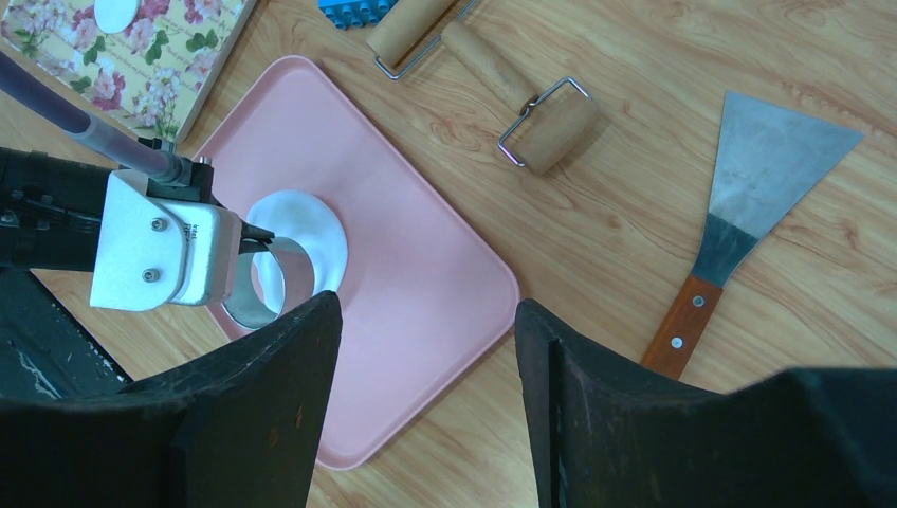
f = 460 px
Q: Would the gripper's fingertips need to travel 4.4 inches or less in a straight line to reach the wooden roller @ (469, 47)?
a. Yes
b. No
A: b
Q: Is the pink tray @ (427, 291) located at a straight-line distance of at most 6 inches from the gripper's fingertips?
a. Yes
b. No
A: b
